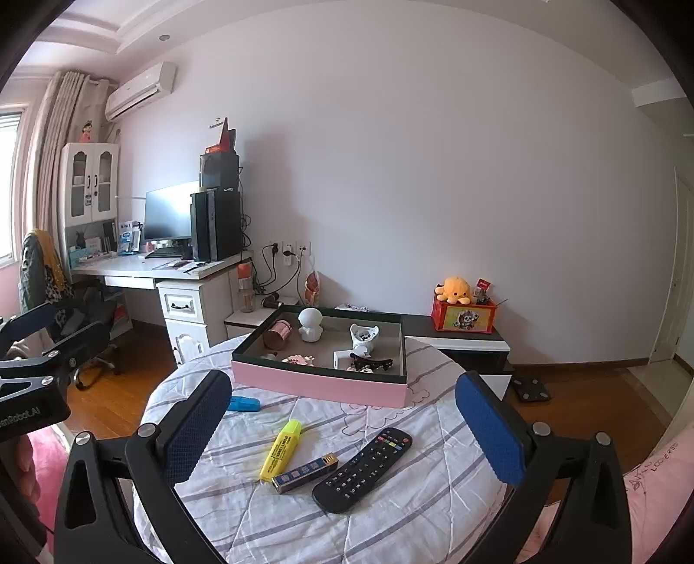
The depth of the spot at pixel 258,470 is 25.5 centimeters.
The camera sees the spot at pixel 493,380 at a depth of 116.9 centimeters.
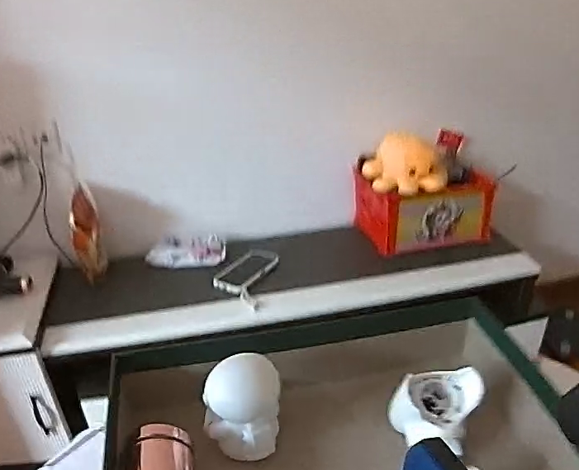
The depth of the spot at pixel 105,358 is 96.0 centimeters.
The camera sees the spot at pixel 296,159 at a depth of 129.7 centimeters.
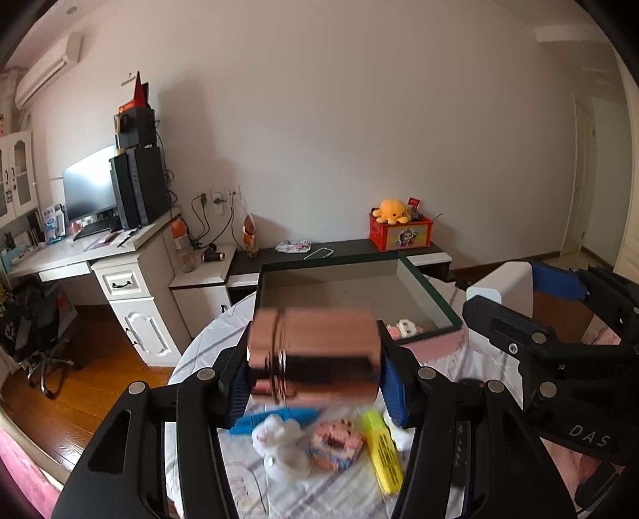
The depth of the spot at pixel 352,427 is 21.2 centimeters.
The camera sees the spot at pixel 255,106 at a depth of 107.4 centimeters.
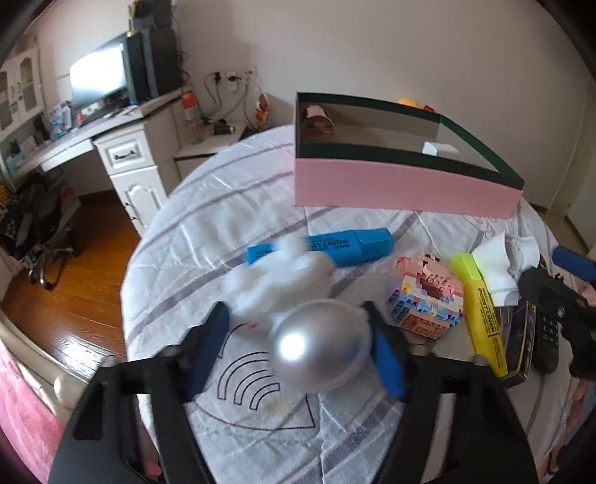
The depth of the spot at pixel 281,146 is 28.5 centimeters.
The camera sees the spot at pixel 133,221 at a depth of 99.6 centimeters.
